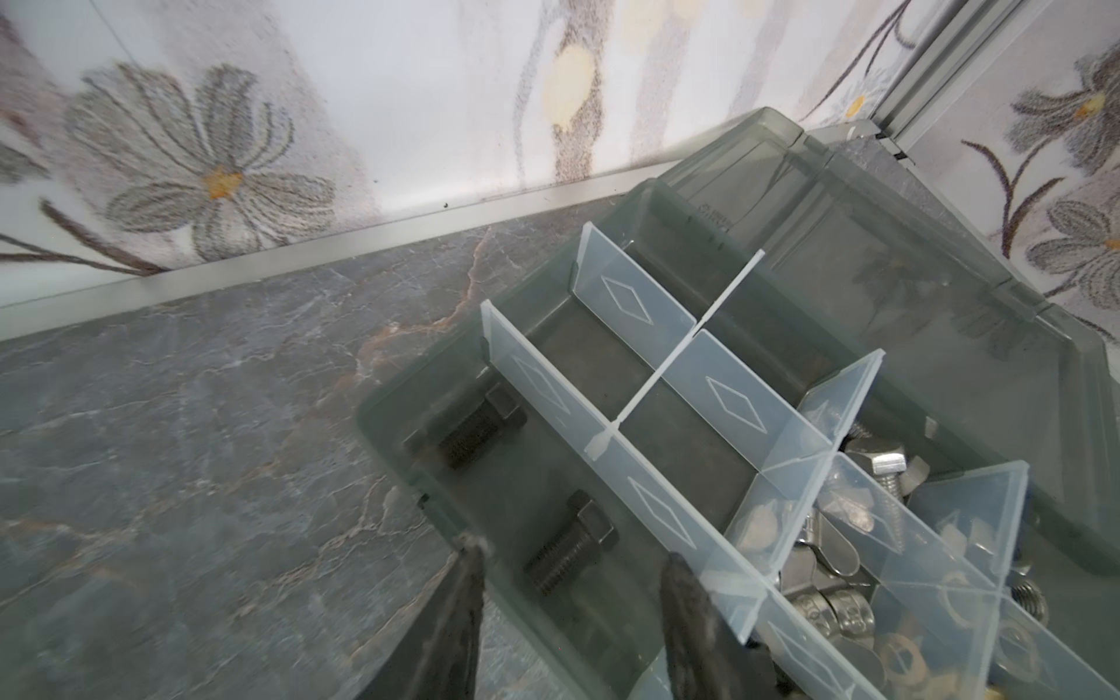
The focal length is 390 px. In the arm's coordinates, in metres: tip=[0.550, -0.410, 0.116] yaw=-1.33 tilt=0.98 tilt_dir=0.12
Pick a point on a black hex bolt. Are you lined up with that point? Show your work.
Black hex bolt: pixel (585, 538)
Going straight down, the gripper lands at: (535, 574)
Gap right in the picture ≈ 0.021 m
Gap up in the picture ≈ 0.012 m
Picture right, in the arm's axes = (cos(yaw), sin(yaw)) = (cos(-1.33), sin(-1.33)) = (0.238, -0.971)
Picture up, in the arm's axes = (-sin(yaw), cos(yaw)) = (0.971, 0.238)
Move = gap right * picture right + gap up * picture up = 0.021 * (0.238, -0.971) + 0.012 * (0.971, 0.238) = (0.017, -0.018) m
Goal = tip + move = (0.550, -0.410) + (0.017, -0.018) = (0.567, -0.428) m
Distance to move = sqrt(0.017^2 + (-0.018)^2) = 0.025 m
Lined up (within 0.02 m)? 0.025 >= 0.02, so no
